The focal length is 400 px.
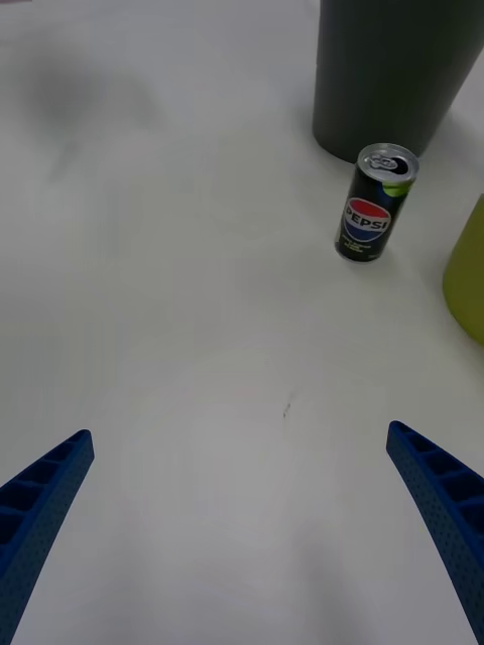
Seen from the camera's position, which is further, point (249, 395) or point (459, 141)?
point (459, 141)

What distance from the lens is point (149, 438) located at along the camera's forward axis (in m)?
0.300

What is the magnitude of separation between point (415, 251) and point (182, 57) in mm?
491

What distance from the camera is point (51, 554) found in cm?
25.7

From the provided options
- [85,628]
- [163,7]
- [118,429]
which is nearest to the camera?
[85,628]

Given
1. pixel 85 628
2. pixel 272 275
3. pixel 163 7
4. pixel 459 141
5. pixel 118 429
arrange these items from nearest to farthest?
pixel 85 628 < pixel 118 429 < pixel 272 275 < pixel 459 141 < pixel 163 7

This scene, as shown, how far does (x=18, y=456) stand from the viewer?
288mm

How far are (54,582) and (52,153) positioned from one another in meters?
0.445

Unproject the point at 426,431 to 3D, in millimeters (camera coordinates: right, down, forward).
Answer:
(151, 86, 317)

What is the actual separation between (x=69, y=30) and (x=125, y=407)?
0.669 m

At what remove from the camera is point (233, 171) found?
478 millimetres

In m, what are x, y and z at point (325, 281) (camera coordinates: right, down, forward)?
(0.087, -0.044, 0.394)

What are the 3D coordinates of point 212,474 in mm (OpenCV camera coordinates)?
(-19, 109, 289)

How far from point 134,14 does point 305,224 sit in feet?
1.883

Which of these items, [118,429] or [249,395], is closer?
[118,429]

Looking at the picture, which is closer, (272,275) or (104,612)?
(104,612)

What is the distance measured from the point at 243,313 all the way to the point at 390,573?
228 mm

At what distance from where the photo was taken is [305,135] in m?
0.525

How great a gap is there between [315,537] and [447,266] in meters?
0.281

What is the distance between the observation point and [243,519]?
274 millimetres

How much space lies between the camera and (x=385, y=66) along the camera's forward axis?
15.48 inches

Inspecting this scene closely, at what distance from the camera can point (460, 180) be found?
481mm

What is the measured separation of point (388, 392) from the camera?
0.333m
